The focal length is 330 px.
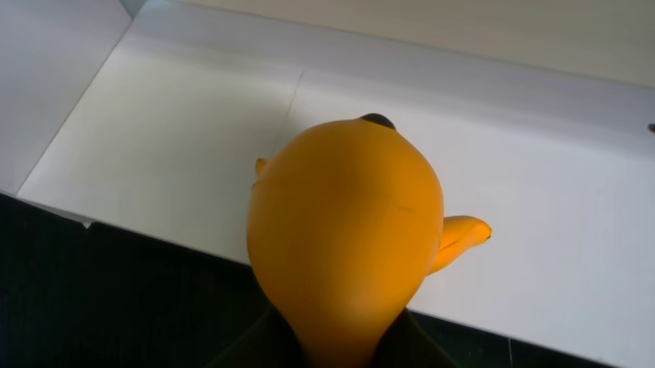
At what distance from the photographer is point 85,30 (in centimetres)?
24.7

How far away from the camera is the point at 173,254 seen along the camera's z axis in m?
0.297

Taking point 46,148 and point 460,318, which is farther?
point 46,148

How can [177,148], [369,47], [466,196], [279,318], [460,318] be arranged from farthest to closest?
[369,47] > [177,148] > [466,196] > [460,318] > [279,318]

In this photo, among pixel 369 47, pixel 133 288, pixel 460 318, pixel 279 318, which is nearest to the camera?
pixel 279 318

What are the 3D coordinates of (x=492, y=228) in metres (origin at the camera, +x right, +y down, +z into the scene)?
(0.106, 0.027, 0.202)

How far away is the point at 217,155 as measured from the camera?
229mm

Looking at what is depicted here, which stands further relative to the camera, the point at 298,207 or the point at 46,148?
the point at 46,148

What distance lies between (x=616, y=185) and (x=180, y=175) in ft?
0.935

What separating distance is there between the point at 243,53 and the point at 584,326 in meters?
0.288

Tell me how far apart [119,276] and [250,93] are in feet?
0.652

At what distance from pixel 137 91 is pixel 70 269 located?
0.569 feet

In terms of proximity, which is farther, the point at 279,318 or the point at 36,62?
the point at 36,62

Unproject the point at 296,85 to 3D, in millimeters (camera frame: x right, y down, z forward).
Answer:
(-18, -75, 250)

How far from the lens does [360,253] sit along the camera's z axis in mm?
68

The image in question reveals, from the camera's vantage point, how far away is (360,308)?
0.222ft

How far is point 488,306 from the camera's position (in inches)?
7.27

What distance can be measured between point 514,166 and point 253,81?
0.195 metres

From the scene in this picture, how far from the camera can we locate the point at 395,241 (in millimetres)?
71

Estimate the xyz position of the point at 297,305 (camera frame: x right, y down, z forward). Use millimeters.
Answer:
(-5, 26, 71)

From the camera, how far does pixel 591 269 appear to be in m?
0.191

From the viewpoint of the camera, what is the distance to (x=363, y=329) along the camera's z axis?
0.220 feet

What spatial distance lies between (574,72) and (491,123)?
0.269 ft
